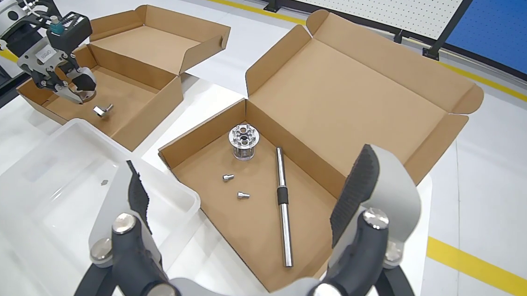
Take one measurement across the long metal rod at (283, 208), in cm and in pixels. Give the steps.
Real size ≈ 20.3 cm
Edge pixels: (279, 147), (287, 267)
Apparent size = √((287 − 279)² + (267 − 147)²) = 120 px
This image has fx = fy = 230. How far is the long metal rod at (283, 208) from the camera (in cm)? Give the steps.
Distance = focal length × real size / apparent size = 230 × 20.3 / 120 = 38.9 cm
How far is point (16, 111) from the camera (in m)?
0.509
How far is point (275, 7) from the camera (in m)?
1.696
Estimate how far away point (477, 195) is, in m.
0.983
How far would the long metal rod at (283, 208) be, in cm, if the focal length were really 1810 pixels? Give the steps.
Distance = focal length × real size / apparent size = 1810 × 20.3 / 120 = 306.2 cm
